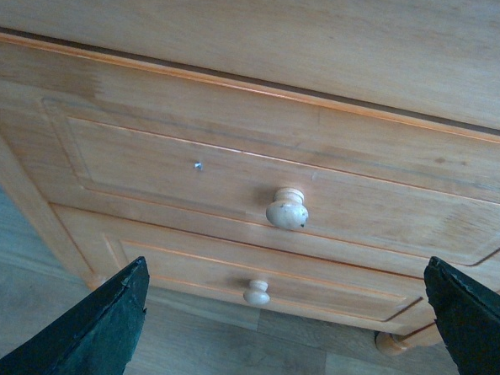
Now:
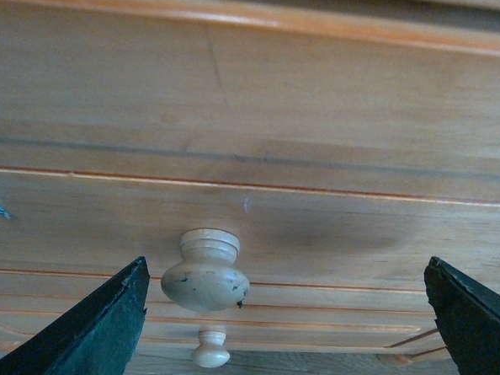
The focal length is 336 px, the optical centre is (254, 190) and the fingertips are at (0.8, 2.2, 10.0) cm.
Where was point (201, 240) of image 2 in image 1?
[287, 192]
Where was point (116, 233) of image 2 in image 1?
[245, 185]
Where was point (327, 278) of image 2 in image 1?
[345, 232]
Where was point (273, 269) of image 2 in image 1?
[316, 220]
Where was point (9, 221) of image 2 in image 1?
[198, 172]
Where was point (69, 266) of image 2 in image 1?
[202, 206]
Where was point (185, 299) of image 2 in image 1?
[280, 215]
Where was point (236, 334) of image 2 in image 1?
[274, 287]
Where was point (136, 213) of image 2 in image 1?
[262, 174]
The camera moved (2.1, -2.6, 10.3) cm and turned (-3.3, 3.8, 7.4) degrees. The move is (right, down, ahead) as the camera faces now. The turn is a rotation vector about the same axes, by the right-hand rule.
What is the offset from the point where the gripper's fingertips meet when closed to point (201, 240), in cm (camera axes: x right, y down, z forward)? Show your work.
Match in image 1: (287, 192)
Lens distortion: small
Corrected for the turn = (287, 192) rotated by (3.3, -3.8, -7.4) degrees = (263, 170)
Disparity in y = 170 - 240 = -70 px
Pixels from centre = 170 - 190 = -20 px
Depth = (focal length · move down - pixels from centre · move ahead) / disparity = (336 · (-2.6) - (-20) · 10.3) / (-70) = (-873.6 - (-206)) / (-70) = -667.6 / (-70) = 9.5 cm
Right of the camera = (x - centre x) · depth / focal length = (201 - 254) · 9.5 / 336 = -1.5 cm
Down from the camera = (y - centre y) · depth / focal length = (240 - 190) · 9.5 / 336 = 1.4 cm
From the fingertips = (right, down, depth) - fingertips = (-1.5, 1.4, 9.5) - (0.8, 2.2, 10.0) = (-2.3, -0.8, -0.5) cm
Between the fingers? maybe
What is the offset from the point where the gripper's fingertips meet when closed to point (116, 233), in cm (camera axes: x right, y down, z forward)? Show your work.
Match in image 1: (245, 185)
Lens distortion: small
Corrected for the turn = (245, 185) rotated by (3.3, -3.8, -7.4) degrees = (221, 168)
Disparity in x = 221 - 116 = 105 px
Pixels from centre = 221 - 254 = -33 px
Depth = (focal length · move right - pixels from centre · move ahead) / disparity = (336 · 2.1 - (-33) · 10.3) / 105 = (705.6 - (-339.9)) / 105 = 1045.5 / 105 = 10.0 cm
Right of the camera = (x - centre x) · depth / focal length = (116 - 254) · 10.0 / 336 = -4.1 cm
Down from the camera = (y - centre y) · depth / focal length = (233 - 190) · 10.0 / 336 = 1.3 cm
From the fingertips = (right, down, depth) - fingertips = (-4.1, 1.3, 10.0) - (0.8, 2.2, 10.0) = (-4.9, -0.9, 0.0) cm
Between the fingers? maybe
